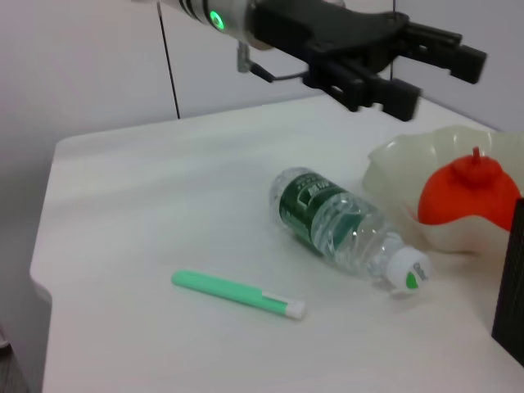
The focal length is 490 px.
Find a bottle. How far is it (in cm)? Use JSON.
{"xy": [339, 221], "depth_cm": 41.0}
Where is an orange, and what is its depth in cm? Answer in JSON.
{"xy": [467, 200], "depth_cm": 43.1}
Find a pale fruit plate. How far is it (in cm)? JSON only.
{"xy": [398, 169], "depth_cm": 51.4}
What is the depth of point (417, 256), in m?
0.37
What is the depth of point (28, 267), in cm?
90.0
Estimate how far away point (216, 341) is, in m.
0.36
